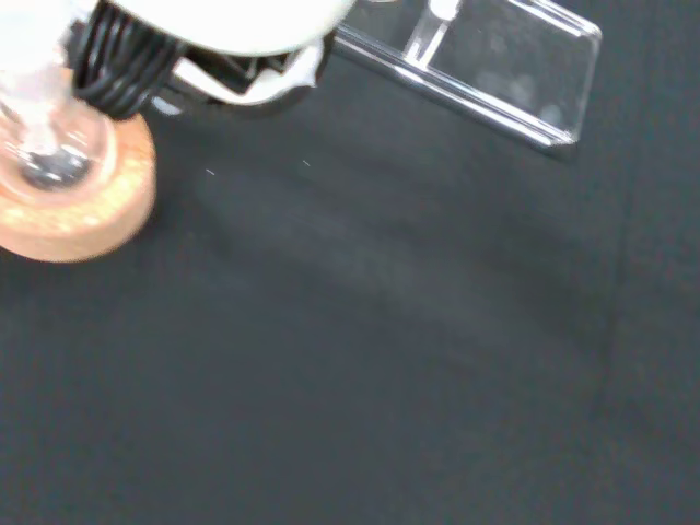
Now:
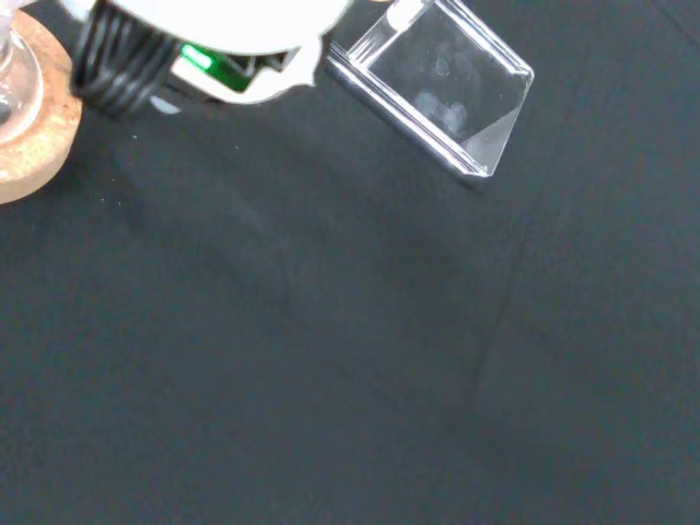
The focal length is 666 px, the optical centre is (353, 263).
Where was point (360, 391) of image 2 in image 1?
[479, 383]
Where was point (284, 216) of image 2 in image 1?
[366, 220]
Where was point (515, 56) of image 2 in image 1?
[576, 17]
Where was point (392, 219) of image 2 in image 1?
[477, 204]
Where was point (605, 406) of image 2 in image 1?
out of view
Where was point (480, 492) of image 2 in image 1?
[637, 475]
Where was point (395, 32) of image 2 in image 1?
[442, 21]
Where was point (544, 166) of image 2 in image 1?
[633, 121]
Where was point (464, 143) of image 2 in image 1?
[539, 113]
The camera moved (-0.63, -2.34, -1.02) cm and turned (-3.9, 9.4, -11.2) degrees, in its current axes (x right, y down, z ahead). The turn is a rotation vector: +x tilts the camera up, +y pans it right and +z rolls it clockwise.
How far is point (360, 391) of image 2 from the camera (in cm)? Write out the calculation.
Same point in image 1: (479, 383)
Lens distortion: small
With the camera's turn undone = (479, 383) rotated by (3.9, -9.4, 11.2) degrees = (348, 347)
Shift in y = 347 - 391 = -44 px
Pixels from centre = 347 - 263 = 84 px
Depth = (focal length * move down - pixels from centre * move ahead) / shift = (666 * (-2.34) - 84 * (-1.02)) / (-44) = (-1558.44 - (-85.68)) / (-44) = -1472.76 / (-44) = 33.5 cm
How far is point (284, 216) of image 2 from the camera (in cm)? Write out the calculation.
Same point in image 1: (366, 220)
Lens distortion: small
With the camera's turn undone = (366, 220) rotated by (3.9, -9.4, 11.2) degrees = (269, 166)
Shift in y = 166 - 216 = -50 px
Pixels from centre = 166 - 263 = -97 px
Depth = (focal length * move down - pixels from centre * move ahead) / shift = (666 * (-2.34) - (-97) * (-1.02)) / (-50) = (-1558.44 - 98.94) / (-50) = -1657.38 / (-50) = 33.1 cm
